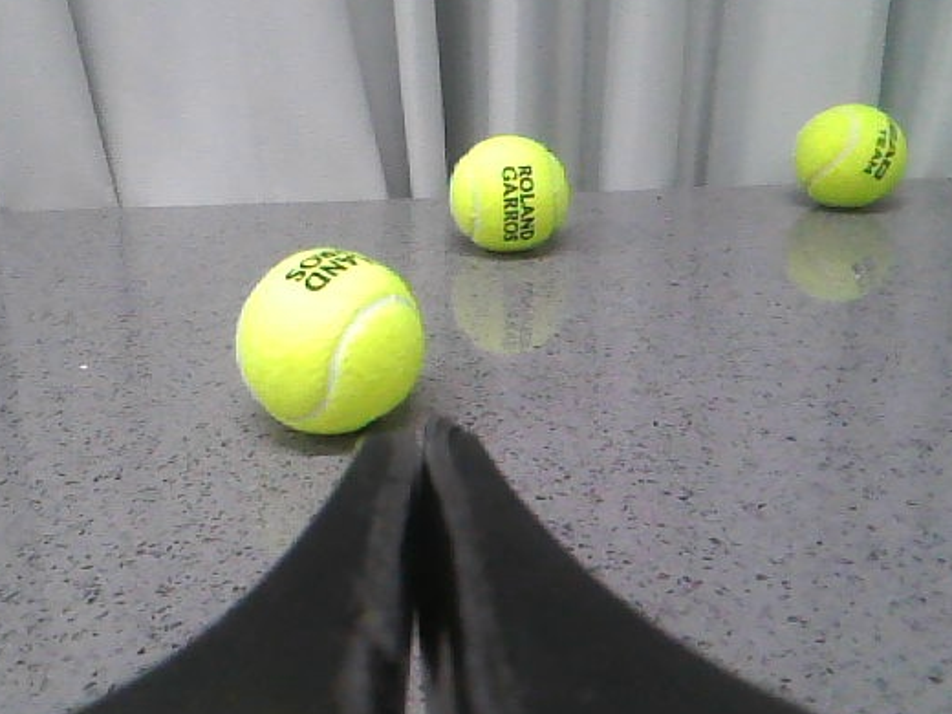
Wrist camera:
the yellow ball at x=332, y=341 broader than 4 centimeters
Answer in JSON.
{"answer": true}
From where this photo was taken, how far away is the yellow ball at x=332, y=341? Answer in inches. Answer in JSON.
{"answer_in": 11.9}
